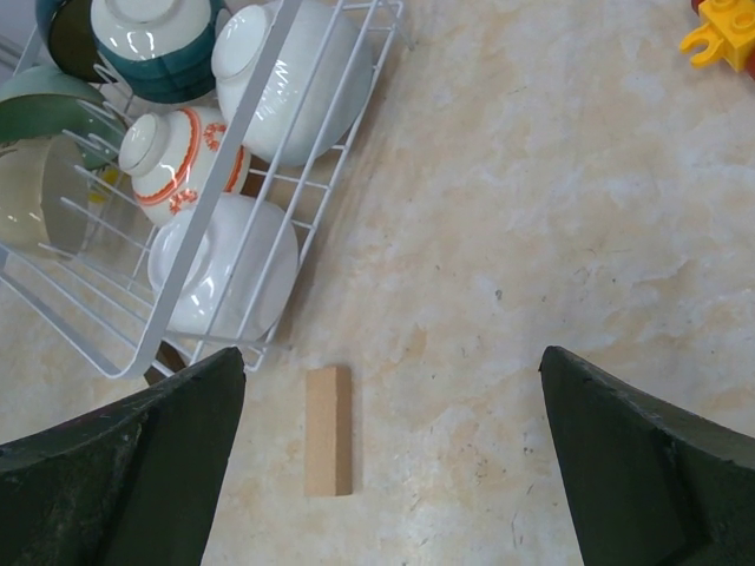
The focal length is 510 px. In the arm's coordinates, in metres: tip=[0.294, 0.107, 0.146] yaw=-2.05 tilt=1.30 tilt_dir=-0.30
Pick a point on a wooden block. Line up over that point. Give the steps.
Wooden block: at (327, 382)
Going straight down, the gripper lands at: (543, 411)
Error right in the picture: about -0.127 m
Error up in the picture: about 0.025 m
Picture right, in the arm's axes = (cos(yaw), sin(yaw)) = (cos(-2.05), sin(-2.05)) = (-0.461, -0.887)
Picture up, in the arm's axes = (-sin(yaw), cos(yaw)) = (0.887, -0.461)
Move = error right * picture right + error up * picture up = -0.127 * (-0.461, -0.887) + 0.025 * (0.887, -0.461) = (0.081, 0.101) m
New position = tip + move = (0.294, 0.107) + (0.081, 0.101) = (0.375, 0.208) m
Distance to move = sqrt(0.081^2 + 0.101^2) = 0.129 m
Lined up before the move (within 0.02 m)? 0.129 >= 0.02, so no
